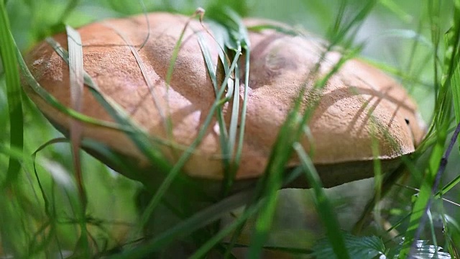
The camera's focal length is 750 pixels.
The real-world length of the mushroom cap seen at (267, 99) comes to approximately 11.9 centimetres.
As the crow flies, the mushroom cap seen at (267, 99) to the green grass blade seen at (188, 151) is 3.4 centimetres.
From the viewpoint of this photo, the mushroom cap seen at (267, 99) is 22.5 centimetres away.
